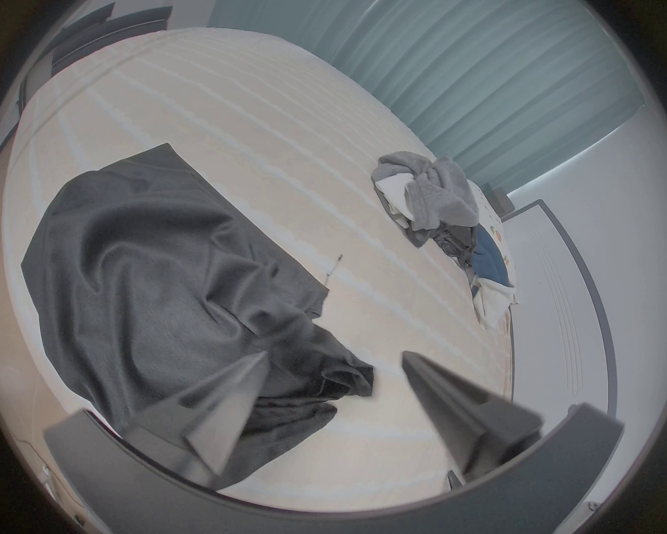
farther item, point (287, 364) vs point (219, 292): point (287, 364)
depth of point (178, 359) (inches): 4
point (356, 342) depth from viewpoint (inches): 7
point (287, 364) to point (178, 359) dist (inches): 3
depth of point (458, 214) (inches): 12
distance camera to point (206, 152) (inches): 7
lens-to-point (250, 296) distance (inches): 4
